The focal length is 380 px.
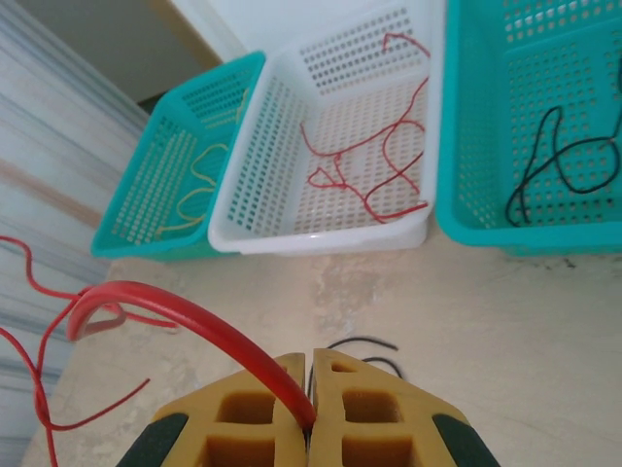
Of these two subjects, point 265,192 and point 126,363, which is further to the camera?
point 126,363

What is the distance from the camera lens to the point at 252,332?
484mm

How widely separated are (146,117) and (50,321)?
0.48 m

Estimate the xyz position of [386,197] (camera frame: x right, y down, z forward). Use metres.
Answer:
(0.094, -0.040, 0.466)

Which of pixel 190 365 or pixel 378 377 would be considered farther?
pixel 190 365

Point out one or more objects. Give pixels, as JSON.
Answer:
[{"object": "black cable", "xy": [556, 155]}, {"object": "red cable", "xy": [176, 305]}]

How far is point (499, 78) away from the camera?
46.0 cm

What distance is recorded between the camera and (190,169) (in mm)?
734

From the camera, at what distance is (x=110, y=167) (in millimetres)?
829

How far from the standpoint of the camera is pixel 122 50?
2.71 meters

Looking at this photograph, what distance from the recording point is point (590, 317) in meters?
0.31

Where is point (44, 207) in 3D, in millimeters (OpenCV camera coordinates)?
(-499, -44, 716)

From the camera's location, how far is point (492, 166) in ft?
1.28

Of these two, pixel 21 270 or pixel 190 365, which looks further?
pixel 21 270

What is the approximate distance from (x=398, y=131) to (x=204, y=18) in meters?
0.45

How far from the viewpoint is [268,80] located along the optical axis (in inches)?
22.18

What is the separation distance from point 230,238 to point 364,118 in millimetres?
264

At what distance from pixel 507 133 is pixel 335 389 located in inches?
17.00
